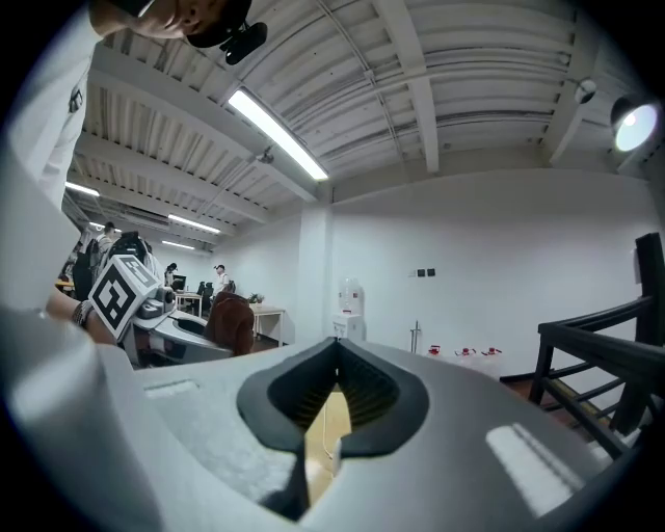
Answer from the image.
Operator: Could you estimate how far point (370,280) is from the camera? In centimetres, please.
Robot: 200.7 centimetres.
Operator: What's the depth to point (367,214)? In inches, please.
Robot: 85.6 inches.
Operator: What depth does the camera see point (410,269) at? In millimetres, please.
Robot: 1780 millimetres.
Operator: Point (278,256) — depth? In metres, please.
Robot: 3.008 metres.
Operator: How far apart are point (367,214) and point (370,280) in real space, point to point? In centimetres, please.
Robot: 92.4 centimetres.
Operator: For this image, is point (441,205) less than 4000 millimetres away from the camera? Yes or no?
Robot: Yes.
